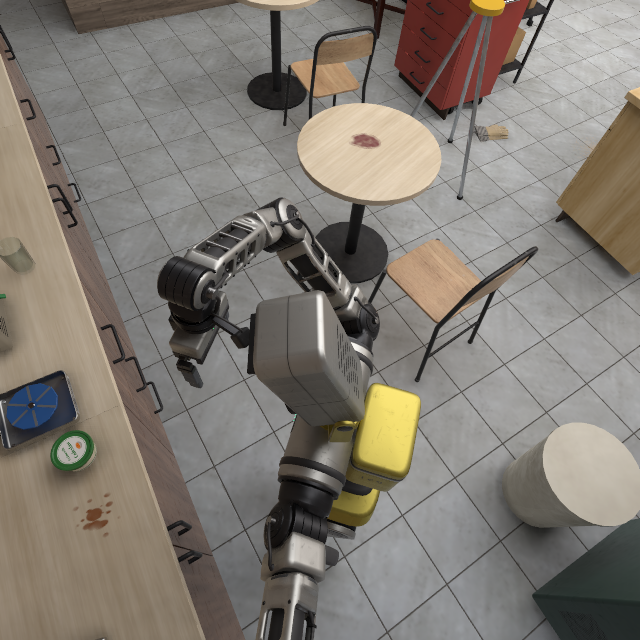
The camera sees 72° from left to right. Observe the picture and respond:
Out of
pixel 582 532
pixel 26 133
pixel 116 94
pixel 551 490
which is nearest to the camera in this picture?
pixel 551 490

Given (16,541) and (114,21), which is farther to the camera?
(114,21)

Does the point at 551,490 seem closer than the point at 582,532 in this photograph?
Yes

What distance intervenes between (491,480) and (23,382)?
6.198ft

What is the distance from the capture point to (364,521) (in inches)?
42.24

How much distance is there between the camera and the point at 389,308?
247.5 centimetres

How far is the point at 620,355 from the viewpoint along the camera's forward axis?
7.917ft

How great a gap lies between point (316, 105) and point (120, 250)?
1844 millimetres

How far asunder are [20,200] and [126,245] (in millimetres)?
1053

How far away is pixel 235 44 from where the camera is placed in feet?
12.141

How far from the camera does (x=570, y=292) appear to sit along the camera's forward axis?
8.559ft

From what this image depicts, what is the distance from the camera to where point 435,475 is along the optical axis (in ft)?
6.668

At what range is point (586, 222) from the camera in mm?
2700

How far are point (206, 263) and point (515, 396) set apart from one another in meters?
2.060

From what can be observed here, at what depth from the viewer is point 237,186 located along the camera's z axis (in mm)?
2877

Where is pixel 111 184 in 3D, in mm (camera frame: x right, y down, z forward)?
(-1329, -864, 2819)

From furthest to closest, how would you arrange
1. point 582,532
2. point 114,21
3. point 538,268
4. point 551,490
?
point 114,21 → point 538,268 → point 582,532 → point 551,490

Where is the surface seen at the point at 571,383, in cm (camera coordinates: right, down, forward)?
(131.4, 33.2, 231.0)

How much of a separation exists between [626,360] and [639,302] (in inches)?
17.25

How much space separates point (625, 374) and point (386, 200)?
1643mm

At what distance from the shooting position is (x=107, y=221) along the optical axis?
2665mm

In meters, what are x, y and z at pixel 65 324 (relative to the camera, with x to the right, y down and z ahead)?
(-0.752, 0.013, 1.307)
